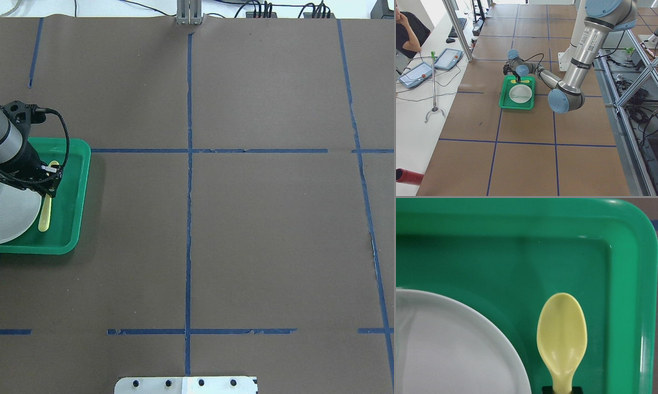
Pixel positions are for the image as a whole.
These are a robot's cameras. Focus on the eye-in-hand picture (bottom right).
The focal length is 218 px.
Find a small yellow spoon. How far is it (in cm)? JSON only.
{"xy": [562, 342], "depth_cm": 14.6}
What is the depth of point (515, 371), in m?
0.172
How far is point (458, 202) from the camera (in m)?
0.138
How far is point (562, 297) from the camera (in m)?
0.152
